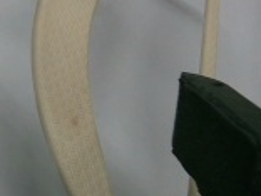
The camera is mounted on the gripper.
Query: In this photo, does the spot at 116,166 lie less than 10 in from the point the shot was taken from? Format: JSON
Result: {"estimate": true}
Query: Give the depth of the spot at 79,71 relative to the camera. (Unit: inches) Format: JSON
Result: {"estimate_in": 4.1}
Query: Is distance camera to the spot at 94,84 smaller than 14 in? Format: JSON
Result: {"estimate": true}
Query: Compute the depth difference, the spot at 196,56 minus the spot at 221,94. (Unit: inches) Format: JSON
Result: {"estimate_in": 3.5}
